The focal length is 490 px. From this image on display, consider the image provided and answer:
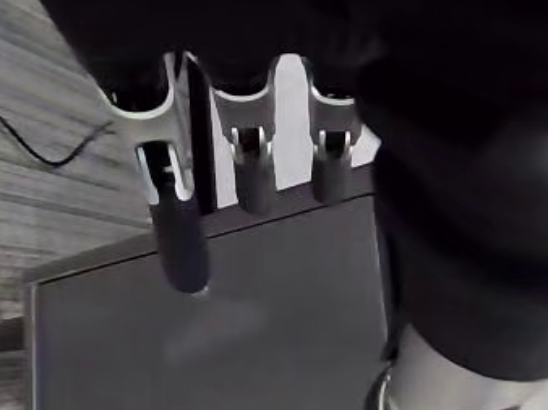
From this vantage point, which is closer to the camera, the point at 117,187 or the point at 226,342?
the point at 226,342

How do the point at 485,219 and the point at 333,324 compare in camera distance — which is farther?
the point at 333,324

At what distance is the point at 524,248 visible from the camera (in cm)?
6.0

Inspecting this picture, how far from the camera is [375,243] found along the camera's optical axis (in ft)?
0.796

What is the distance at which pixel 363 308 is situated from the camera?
24.0 cm

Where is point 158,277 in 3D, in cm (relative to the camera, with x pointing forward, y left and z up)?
(33.3, 7.7, -5.0)

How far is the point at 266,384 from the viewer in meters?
0.266

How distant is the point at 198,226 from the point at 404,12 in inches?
2.98

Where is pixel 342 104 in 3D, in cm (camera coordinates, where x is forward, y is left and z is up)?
(12.9, -1.8, 2.5)

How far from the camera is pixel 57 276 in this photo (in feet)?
1.334

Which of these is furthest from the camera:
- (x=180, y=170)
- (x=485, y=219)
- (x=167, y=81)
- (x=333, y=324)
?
(x=333, y=324)

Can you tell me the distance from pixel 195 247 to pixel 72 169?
733 mm

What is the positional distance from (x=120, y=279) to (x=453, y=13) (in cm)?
34.2

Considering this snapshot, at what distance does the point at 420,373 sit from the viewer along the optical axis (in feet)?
0.298

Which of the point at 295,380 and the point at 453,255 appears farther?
the point at 295,380

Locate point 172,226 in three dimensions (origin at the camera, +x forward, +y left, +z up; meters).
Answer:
(0.110, 0.022, -0.005)

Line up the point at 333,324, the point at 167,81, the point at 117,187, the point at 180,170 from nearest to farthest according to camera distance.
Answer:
the point at 167,81 < the point at 180,170 < the point at 333,324 < the point at 117,187

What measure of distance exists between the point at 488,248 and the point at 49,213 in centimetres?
76.1

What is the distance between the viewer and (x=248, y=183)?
147 millimetres

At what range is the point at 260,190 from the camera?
5.90 inches

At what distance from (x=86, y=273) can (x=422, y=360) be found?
0.341 m

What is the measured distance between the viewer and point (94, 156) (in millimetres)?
823

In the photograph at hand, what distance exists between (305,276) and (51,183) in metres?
0.598
